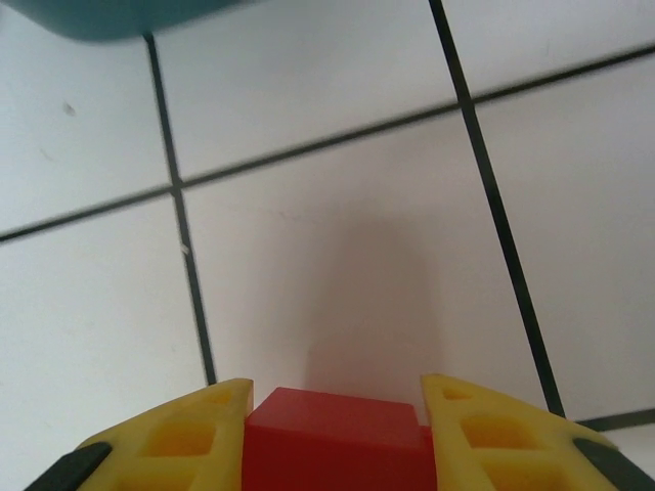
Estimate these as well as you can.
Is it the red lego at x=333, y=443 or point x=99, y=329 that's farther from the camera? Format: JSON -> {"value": "point x=99, y=329"}
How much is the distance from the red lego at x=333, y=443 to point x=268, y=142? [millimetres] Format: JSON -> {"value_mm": 97}
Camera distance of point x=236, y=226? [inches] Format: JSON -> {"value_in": 5.3}
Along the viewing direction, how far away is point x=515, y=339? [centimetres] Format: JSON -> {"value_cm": 11.6}
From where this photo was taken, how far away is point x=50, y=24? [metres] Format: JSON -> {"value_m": 0.131}
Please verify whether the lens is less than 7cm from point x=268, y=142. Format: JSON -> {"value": false}
